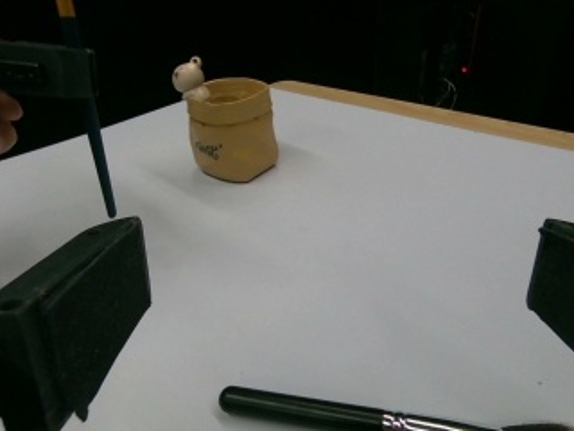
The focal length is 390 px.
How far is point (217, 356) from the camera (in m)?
0.205
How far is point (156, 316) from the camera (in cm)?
23.1
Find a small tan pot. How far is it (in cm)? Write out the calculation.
Pixel: (235, 149)
Endpoints: (190, 136), (271, 125)
Size in the image = sqrt((271 - 190)**2 + (136 - 125)**2) = 82 px
Real size ~ 7.6 cm
Distance from the camera = focal length * real size / size in the image = 390 * 7.6 / 82 = 36.1 cm
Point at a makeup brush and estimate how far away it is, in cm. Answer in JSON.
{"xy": [318, 413], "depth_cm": 16.3}
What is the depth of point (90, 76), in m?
0.199
